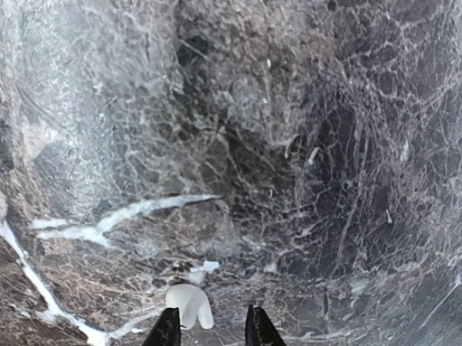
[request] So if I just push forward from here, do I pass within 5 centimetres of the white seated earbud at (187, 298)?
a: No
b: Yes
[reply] b: Yes
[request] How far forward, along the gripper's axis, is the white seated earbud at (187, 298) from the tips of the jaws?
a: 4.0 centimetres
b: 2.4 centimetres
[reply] b: 2.4 centimetres
